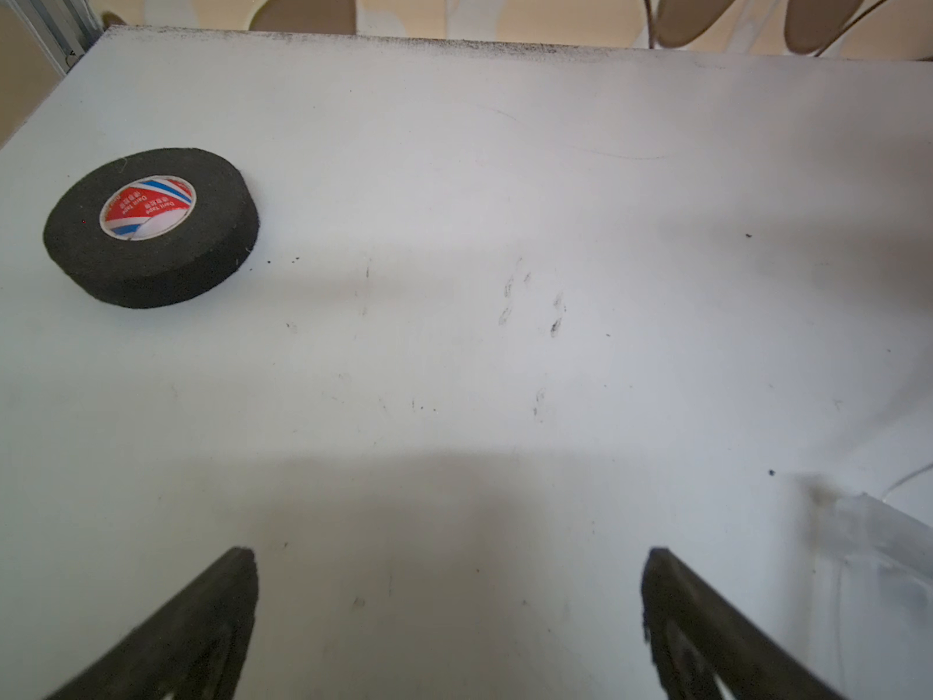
[request] if the hand moves 3 inches straight ahead, does it still fall short of the black tape roll at pixel (150, 231)
[reply] yes
[request] Which way is the black tape roll at pixel (150, 231), left or right of the gripper jaws?
[reply] left
[request] Looking at the wrist camera feed, what's the up/down separation between the black tape roll at pixel (150, 231) and the gripper's pointing line, in inches? Count up as positive.
[reply] +2.1
